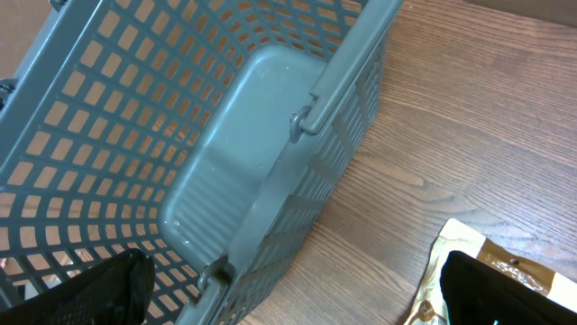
For alignment with the grey plastic basket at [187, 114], the direction of travel is left.
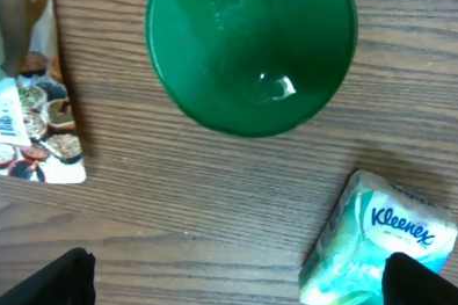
For alignment with the tissue packet at [386, 222], the direction of travel is right.
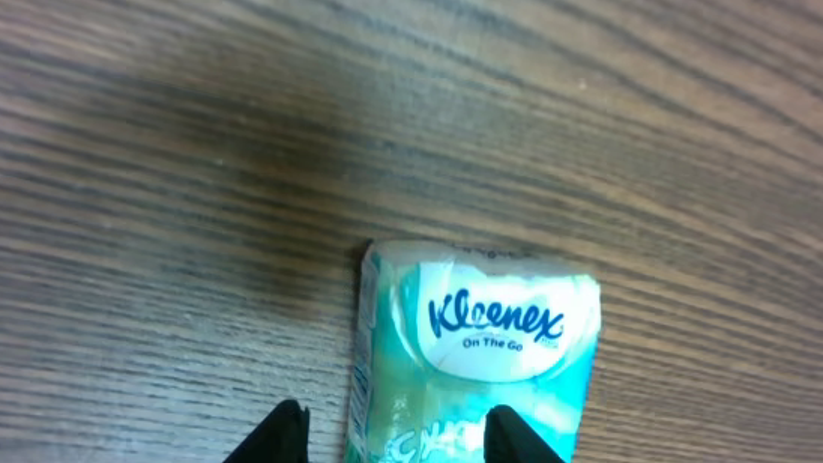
For alignment with the mint-green Kleenex pack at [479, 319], the direction of travel is right.
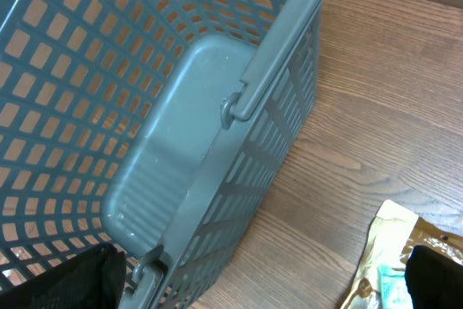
For alignment with the gray plastic basket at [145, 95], the direction of travel is left.
